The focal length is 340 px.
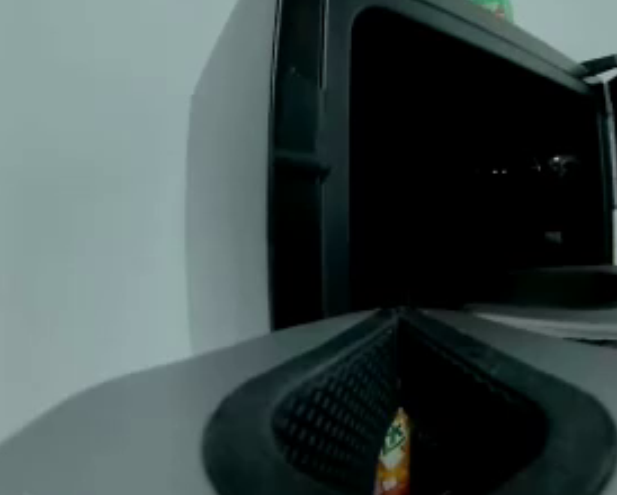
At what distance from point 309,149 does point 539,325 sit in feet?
0.450

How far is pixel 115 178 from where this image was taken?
0.402m

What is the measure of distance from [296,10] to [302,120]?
4.7 centimetres

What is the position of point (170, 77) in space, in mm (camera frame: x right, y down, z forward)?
(-194, -212, 412)

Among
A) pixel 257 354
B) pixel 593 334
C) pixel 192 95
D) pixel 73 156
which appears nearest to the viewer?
pixel 257 354

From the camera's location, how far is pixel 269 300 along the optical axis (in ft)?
0.476

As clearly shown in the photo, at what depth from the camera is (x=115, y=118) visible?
386 mm

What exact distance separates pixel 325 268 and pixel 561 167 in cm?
30.8

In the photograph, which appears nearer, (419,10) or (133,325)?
(419,10)

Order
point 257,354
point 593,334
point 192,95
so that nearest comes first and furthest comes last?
point 257,354, point 593,334, point 192,95

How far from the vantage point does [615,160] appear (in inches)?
10.63

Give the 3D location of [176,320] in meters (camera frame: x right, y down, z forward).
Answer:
(-0.174, 0.101, 0.473)

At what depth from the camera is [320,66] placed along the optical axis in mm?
124

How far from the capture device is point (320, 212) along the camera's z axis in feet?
0.443

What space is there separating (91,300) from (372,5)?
439 millimetres

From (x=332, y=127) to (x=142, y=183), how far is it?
1.195 feet

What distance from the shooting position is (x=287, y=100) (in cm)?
12.6

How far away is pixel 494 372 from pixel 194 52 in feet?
1.639

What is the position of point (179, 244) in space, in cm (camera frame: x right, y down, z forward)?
(-17.1, 0.0, 46.3)

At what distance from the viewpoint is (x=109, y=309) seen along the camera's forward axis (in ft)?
1.378

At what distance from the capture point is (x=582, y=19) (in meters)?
0.455

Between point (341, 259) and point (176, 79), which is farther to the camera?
point (176, 79)

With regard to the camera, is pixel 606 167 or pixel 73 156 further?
pixel 73 156
